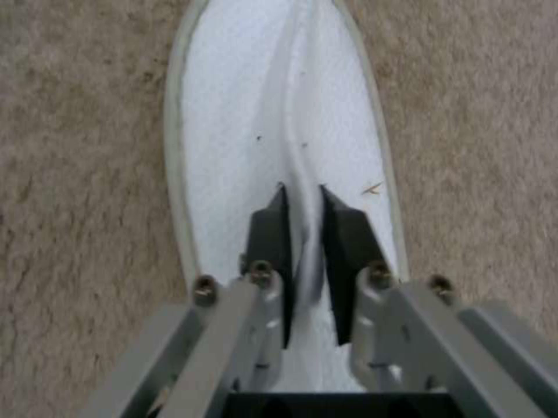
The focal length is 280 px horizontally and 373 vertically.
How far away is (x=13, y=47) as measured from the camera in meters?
0.120

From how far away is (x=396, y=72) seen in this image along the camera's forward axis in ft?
0.499

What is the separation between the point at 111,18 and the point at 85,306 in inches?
3.86

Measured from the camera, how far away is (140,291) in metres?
0.115

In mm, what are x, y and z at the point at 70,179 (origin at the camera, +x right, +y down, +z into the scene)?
(-89, -9, 116)

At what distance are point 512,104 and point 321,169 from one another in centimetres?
12.4

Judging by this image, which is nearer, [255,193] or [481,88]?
[255,193]

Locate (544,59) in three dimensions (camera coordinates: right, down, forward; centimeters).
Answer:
(16.6, -7.0, 17.2)

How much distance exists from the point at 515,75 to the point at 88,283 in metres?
0.243

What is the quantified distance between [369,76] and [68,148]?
0.147 meters

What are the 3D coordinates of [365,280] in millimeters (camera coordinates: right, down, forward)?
(26, 16, 82)

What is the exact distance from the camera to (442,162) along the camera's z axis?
5.88 inches

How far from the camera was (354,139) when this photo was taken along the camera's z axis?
0.147 metres

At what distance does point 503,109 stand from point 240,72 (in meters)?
0.153

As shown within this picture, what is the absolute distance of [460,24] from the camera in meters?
0.164

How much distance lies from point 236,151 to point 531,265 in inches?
6.53

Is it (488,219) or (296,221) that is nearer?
(296,221)

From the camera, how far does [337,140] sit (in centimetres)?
14.4

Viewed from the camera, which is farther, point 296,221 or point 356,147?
point 356,147

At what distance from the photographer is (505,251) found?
0.149 meters

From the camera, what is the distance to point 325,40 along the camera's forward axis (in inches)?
5.83
